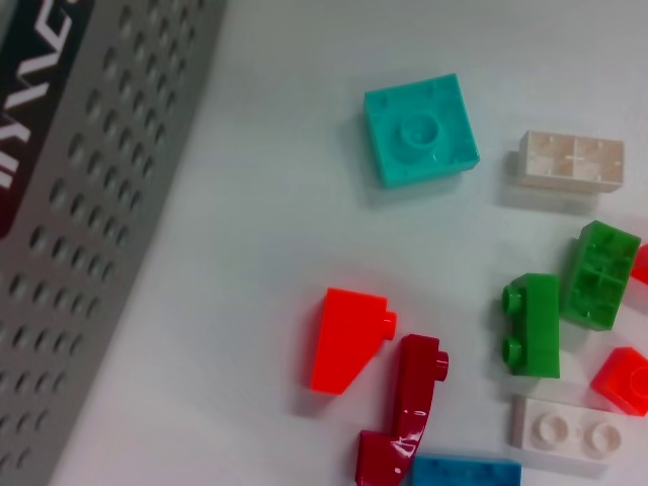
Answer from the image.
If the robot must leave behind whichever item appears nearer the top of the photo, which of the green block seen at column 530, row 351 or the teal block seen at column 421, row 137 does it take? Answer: the green block
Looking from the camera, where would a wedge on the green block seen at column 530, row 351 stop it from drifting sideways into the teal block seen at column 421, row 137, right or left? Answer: left
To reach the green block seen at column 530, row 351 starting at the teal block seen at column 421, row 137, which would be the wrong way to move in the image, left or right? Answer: left
